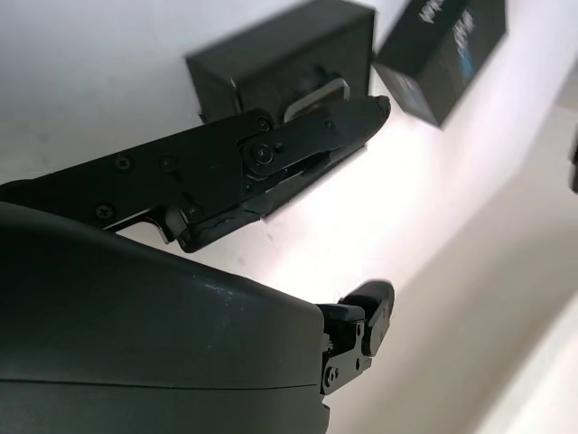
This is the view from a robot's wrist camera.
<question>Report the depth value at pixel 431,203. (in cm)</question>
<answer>52 cm.</answer>
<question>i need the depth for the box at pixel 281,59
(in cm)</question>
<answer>14 cm.</answer>
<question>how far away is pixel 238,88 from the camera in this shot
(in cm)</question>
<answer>13 cm.</answer>
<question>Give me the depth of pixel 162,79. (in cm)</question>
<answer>15 cm.</answer>
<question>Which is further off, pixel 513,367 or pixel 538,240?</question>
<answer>Pixel 538,240.</answer>
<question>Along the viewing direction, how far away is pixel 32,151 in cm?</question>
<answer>14 cm.</answer>
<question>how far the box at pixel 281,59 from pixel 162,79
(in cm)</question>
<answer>5 cm.</answer>
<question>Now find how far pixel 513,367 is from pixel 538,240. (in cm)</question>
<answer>42 cm.</answer>
